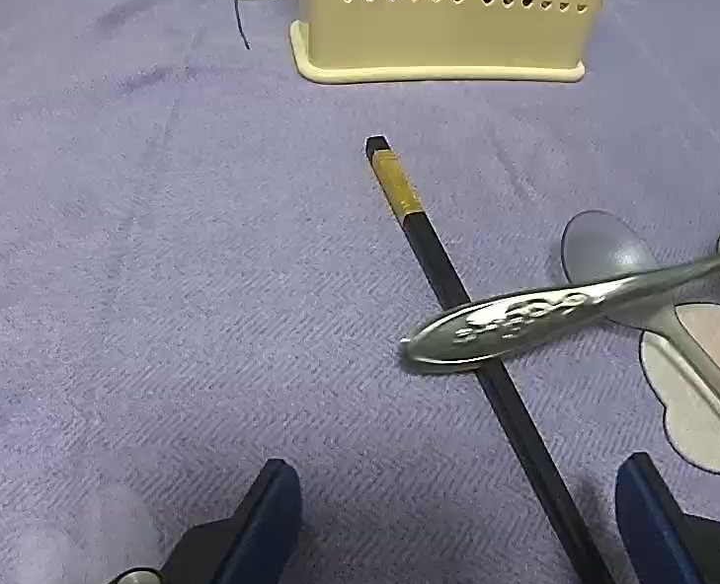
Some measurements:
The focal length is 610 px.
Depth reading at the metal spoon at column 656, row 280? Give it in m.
approx. 0.153m
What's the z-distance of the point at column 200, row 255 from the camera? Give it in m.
approx. 0.171m
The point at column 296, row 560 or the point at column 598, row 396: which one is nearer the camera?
the point at column 296, row 560
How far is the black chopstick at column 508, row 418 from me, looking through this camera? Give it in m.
approx. 0.140m
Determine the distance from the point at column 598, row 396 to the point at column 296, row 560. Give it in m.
approx. 0.086m
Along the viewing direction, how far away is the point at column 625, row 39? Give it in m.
approx. 0.300m
